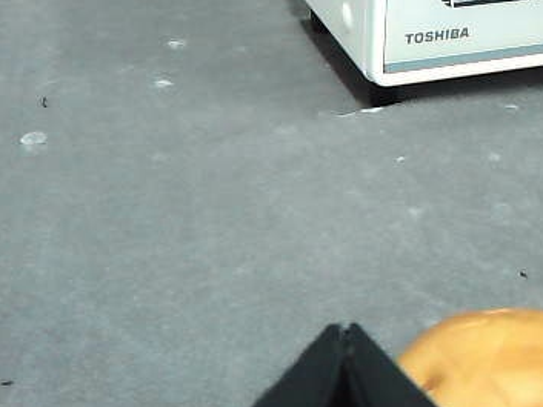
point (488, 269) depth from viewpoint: 31.4 centimetres.
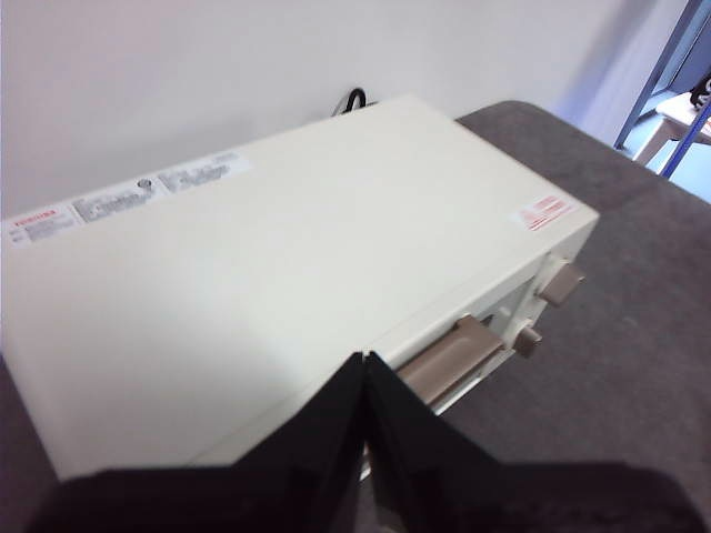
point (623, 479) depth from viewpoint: 5.5 centimetres.
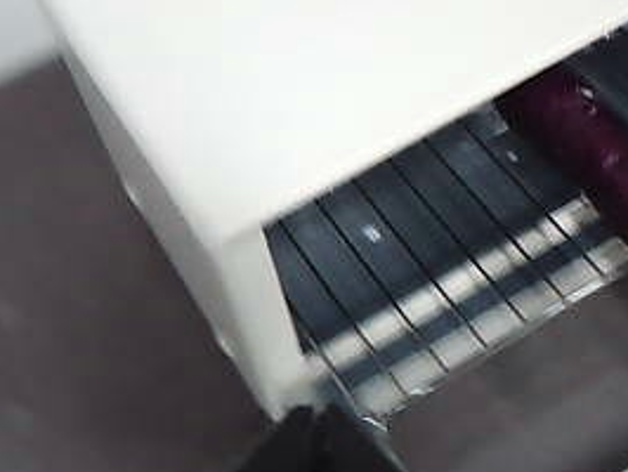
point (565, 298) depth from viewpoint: 57.1 centimetres.
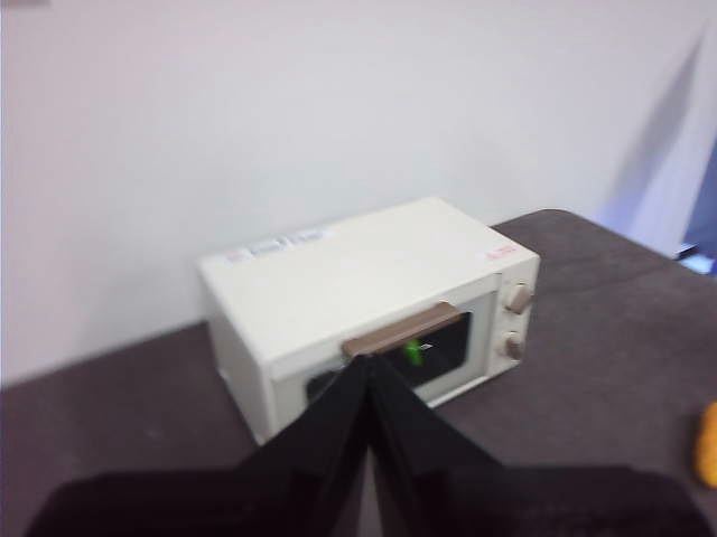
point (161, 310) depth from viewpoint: 80.9 centimetres.
